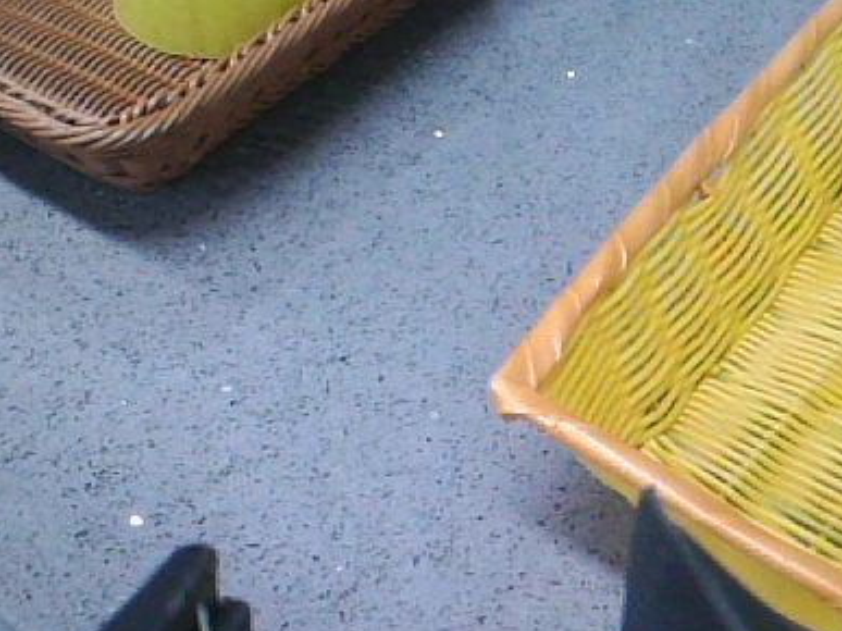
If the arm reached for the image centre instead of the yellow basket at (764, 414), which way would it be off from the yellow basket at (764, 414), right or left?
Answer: left
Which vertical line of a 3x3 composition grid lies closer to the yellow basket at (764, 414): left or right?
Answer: right
